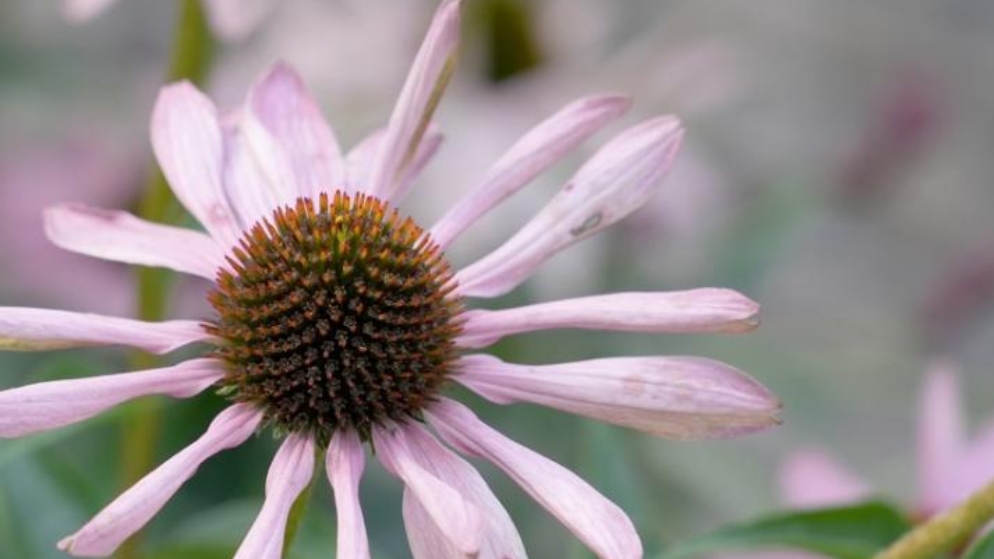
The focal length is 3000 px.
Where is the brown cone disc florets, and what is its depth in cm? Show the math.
Location: (336, 317)
Opposite edges: (213, 339), (453, 293)
Apparent span = sqrt((453 - 213)^2 + (339 - 293)^2) = 244 px
Physical span ≈ 2.8 cm
Distance from the camera = focal length * physical span / apparent span = 3000 * 2.8 / 244 = 34.4 cm
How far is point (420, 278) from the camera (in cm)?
35.0
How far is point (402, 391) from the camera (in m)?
0.337
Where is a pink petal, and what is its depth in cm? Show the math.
Location: (633, 395)
Opposite edges: (453, 375), (778, 406)
Apparent span = sqrt((778 - 453)^2 + (406 - 375)^2) = 326 px
Physical span ≈ 3.5 cm
Distance from the camera = focal length * physical span / apparent span = 3000 * 3.5 / 326 = 32.2 cm
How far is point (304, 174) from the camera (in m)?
0.352
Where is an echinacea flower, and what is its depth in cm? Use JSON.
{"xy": [374, 339], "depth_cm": 34.0}
